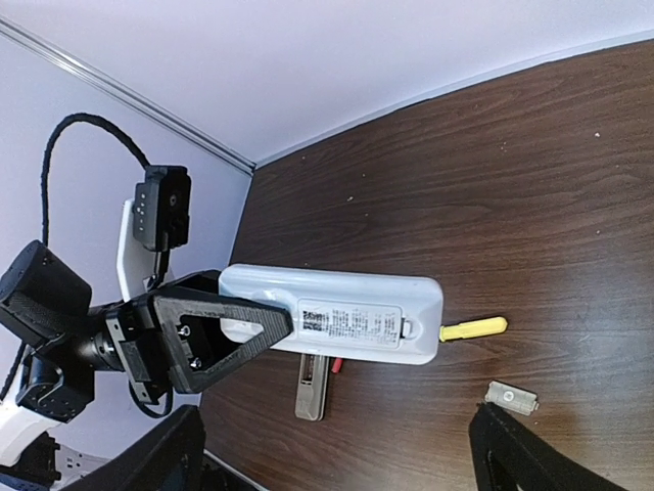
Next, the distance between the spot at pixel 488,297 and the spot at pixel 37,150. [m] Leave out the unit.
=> 0.873
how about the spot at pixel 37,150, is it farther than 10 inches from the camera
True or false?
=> true
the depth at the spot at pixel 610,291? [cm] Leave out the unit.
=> 28.5
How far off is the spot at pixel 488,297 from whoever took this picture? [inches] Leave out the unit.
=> 15.1
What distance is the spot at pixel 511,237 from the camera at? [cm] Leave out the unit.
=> 39.0
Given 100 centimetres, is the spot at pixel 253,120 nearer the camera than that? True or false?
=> true
